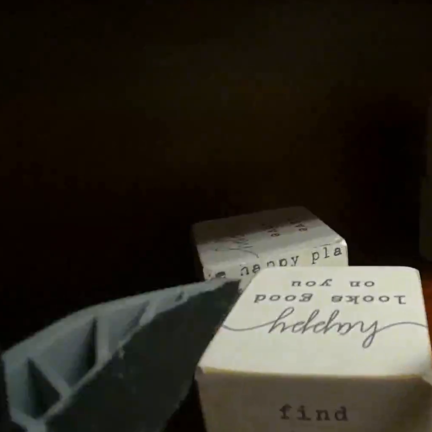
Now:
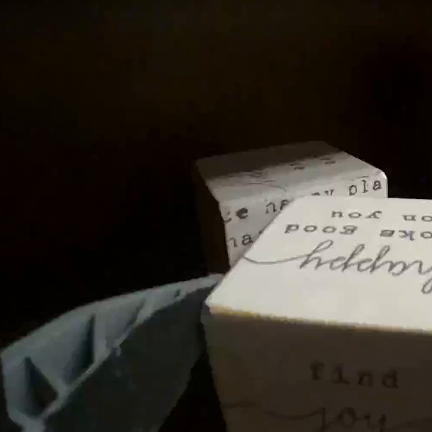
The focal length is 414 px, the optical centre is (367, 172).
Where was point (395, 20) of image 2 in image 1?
[382, 90]
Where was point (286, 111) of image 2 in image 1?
[280, 174]
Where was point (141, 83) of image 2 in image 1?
[152, 152]
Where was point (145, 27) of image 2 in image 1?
[156, 105]
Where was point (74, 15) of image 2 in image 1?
[95, 96]
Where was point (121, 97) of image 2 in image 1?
[135, 165]
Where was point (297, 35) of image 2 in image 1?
[290, 108]
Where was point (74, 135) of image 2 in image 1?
[93, 197]
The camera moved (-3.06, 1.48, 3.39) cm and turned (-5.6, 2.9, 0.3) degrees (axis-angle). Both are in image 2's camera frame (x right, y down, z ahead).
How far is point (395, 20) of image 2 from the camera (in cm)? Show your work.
Same point in image 1: (382, 90)
Lens distortion: small
Corrected for the turn = (382, 90) rotated by (5.6, -2.9, -0.3) degrees = (361, 47)
Disparity in x = 361 − 395 = -34 px
Pixels from centre = 361 − 367 = -6 px
Depth = (focal length × move right − pixels from centre × move ahead) ÷ disparity = (414 × (-3.06) − (-6) × 3.39) ÷ (-34) = (-1266.84 − (-20.34)) ÷ (-34) = -1246.5 ÷ (-34) = 36.7 cm
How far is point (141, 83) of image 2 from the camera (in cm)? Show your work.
Same point in image 1: (152, 152)
Lens distortion: too large to triangulate
Estimated depth ≈ 25.6 cm
